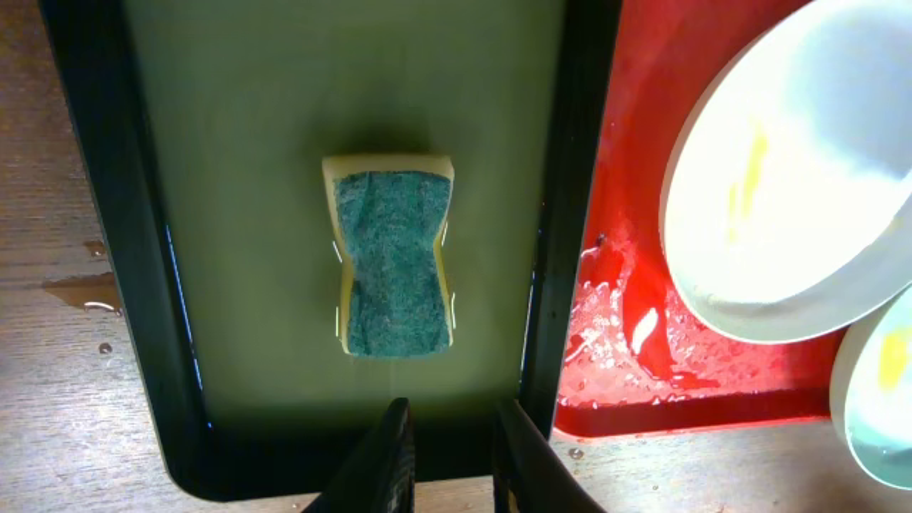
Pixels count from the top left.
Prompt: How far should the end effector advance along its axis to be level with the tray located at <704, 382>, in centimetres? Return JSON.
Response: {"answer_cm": 16.4}

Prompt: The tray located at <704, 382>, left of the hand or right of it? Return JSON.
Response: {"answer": "right"}

